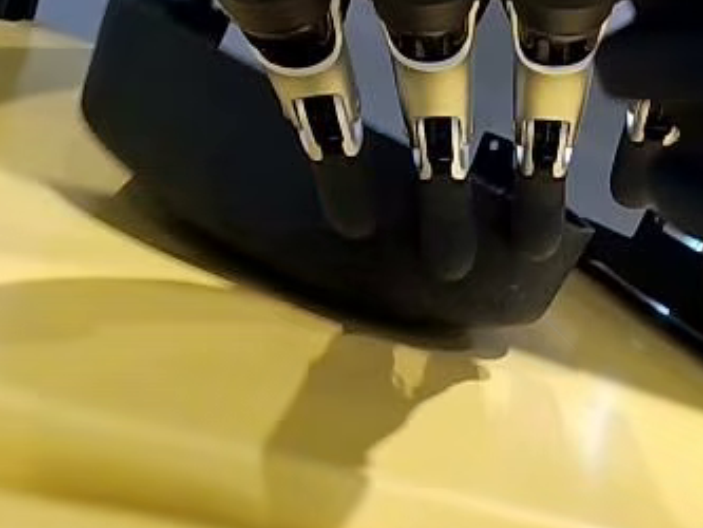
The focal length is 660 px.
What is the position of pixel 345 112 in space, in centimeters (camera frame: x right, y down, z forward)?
(-0.1, -3.3, 15.5)

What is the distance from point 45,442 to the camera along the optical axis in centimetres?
8.6

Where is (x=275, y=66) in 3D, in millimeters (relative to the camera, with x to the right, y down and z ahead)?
(-14, -39, 145)

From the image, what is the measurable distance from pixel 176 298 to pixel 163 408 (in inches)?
2.07

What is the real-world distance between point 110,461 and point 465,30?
0.113 meters

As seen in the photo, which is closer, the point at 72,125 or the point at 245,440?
the point at 245,440

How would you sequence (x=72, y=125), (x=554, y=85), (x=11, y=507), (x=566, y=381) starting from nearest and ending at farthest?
(x=11, y=507) → (x=554, y=85) → (x=566, y=381) → (x=72, y=125)

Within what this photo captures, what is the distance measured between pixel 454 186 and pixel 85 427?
109mm

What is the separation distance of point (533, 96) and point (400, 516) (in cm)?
10.8

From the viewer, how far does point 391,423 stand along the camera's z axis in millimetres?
121

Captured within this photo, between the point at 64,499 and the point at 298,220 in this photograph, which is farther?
the point at 298,220

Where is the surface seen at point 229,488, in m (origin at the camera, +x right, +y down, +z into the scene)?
(-0.016, 0.030, 0.089)

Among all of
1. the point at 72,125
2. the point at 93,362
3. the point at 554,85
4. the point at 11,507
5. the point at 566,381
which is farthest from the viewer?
the point at 72,125

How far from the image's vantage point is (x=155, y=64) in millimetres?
194

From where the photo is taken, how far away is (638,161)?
160 millimetres

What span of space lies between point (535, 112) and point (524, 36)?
1.8 cm

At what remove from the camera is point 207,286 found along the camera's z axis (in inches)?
6.49

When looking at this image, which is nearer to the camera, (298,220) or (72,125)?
(298,220)

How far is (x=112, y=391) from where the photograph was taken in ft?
0.321

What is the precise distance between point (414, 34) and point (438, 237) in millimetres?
50

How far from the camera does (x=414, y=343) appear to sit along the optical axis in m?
0.181

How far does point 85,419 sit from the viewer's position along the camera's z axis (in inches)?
3.52

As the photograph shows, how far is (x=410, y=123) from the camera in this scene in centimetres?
16.4
